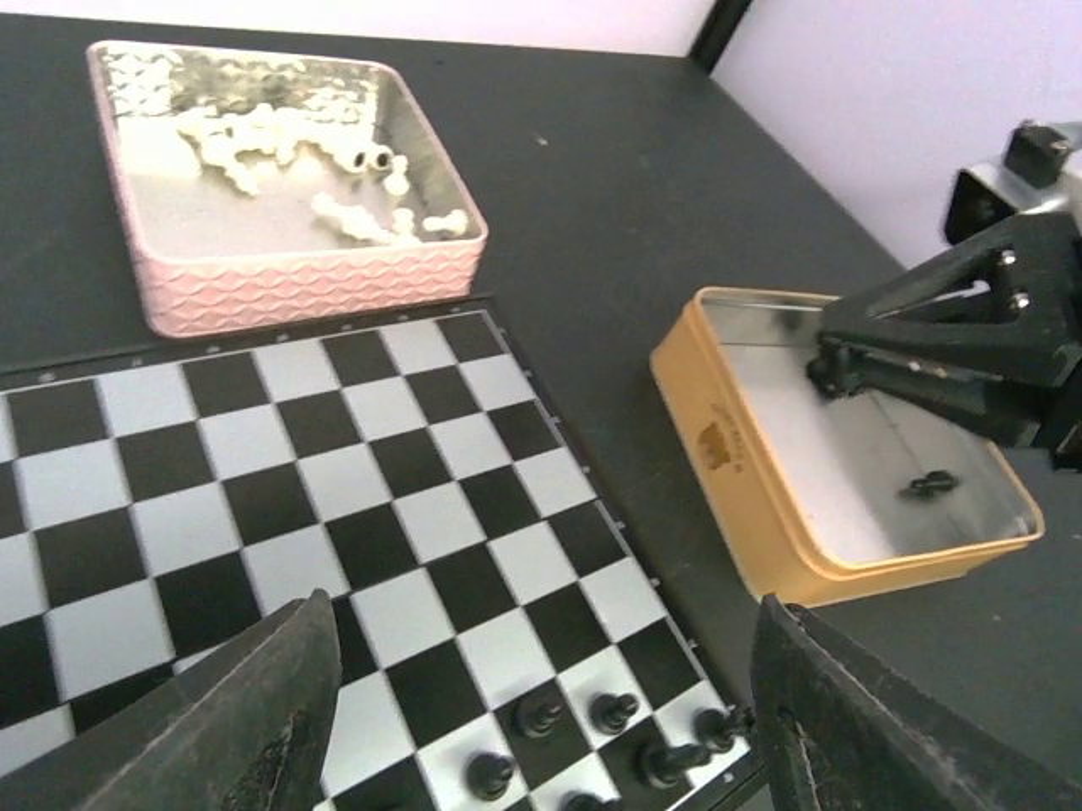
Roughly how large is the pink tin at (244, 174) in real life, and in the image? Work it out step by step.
Physical size ≈ 17.7 cm
Edges: (115, 194), (440, 145)
Size in pixels = √((440 - 115)² + (194 - 145)²) = 329 px
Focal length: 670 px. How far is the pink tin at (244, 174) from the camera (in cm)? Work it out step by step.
Depth = focal length · physical size / size in pixels = 670 · 17.7 / 329 = 36.0 cm
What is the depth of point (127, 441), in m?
0.265
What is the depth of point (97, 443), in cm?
26.0
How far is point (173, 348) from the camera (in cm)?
29.6
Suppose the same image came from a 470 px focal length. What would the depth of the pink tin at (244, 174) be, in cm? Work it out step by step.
Depth = focal length · physical size / size in pixels = 470 · 17.7 / 329 = 25.3 cm
